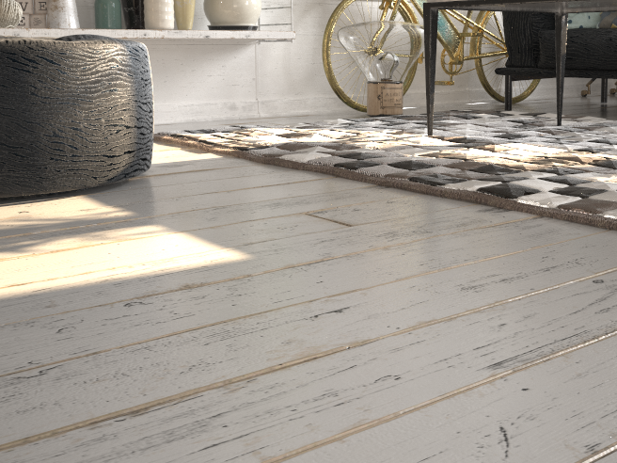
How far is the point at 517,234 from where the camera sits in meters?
1.43

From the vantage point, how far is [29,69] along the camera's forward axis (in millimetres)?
1717

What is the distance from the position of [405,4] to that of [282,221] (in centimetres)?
275

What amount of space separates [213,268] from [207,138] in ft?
5.14

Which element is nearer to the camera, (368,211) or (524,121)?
(368,211)

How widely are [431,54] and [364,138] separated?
36cm

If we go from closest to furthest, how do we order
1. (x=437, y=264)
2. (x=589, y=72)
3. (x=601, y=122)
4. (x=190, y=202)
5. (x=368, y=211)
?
1. (x=437, y=264)
2. (x=368, y=211)
3. (x=190, y=202)
4. (x=601, y=122)
5. (x=589, y=72)

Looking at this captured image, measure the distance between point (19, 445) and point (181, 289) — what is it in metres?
0.45

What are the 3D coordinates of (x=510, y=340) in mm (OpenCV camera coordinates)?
(223, 119, 928)

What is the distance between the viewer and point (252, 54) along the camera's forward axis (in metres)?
3.77

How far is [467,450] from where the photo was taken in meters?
0.69

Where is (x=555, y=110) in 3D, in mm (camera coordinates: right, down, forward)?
(1233, -599, 4056)

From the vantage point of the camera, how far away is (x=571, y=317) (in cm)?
100

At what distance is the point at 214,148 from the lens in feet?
8.52

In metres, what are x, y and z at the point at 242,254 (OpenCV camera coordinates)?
(-0.10, 0.03, 1.32)

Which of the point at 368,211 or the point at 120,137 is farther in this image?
the point at 120,137

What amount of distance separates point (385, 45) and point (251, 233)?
2.23 meters

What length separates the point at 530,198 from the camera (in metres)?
1.65

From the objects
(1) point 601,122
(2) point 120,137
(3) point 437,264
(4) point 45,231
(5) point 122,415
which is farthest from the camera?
(1) point 601,122

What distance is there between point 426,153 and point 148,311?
143 centimetres

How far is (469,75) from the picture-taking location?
15.2 ft

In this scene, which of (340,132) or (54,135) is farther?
(340,132)

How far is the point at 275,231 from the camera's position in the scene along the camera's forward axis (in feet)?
4.89
